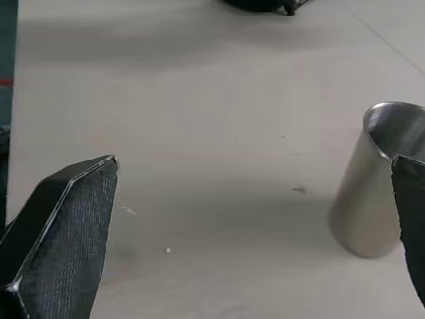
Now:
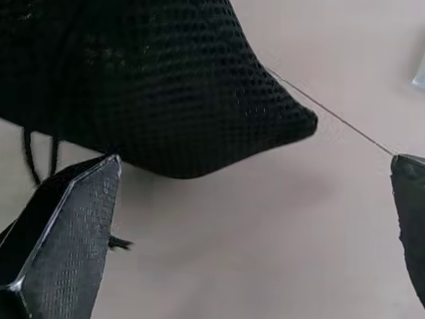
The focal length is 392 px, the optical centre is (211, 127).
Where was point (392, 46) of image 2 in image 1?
out of view
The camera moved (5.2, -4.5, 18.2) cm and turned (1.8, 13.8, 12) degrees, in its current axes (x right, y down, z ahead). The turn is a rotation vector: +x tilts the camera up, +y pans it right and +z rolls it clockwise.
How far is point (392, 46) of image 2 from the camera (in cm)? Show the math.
Match in image 1: out of view, so can't triangulate
Estimated depth ≈ 34.3 cm
